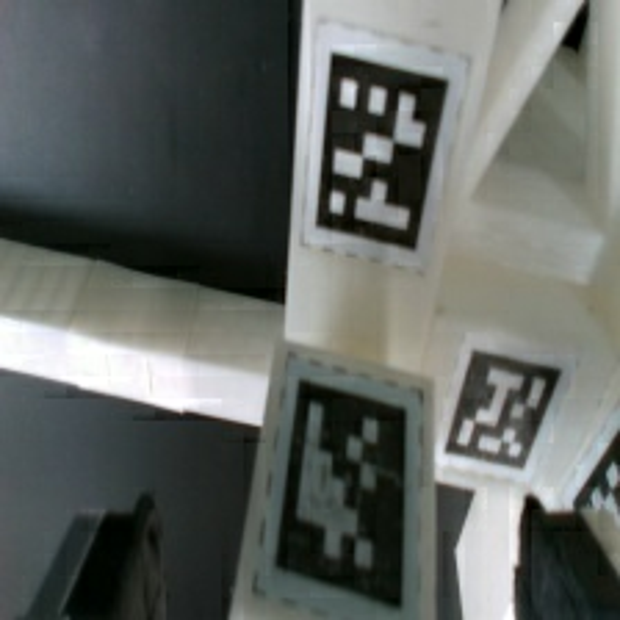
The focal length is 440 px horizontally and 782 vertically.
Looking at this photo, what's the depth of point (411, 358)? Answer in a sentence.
The depth at point (411, 358) is 9.8 cm.
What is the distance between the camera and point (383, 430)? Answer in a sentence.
Measured from the camera, point (383, 430) is 8.0 cm away.
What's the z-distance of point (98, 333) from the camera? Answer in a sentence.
Seen from the camera, point (98, 333) lies at a depth of 20.3 cm.
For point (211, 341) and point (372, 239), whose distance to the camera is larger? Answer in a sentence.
Checking point (211, 341) against point (372, 239), the farther from the camera turns out to be point (211, 341).
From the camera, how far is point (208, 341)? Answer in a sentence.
The camera sees point (208, 341) at a depth of 20.8 cm.
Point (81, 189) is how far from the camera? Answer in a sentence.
The camera's distance to point (81, 189) comes out to 20.5 cm.
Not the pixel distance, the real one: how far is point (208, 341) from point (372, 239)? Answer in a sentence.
The actual distance between point (208, 341) and point (372, 239) is close to 13.8 cm.
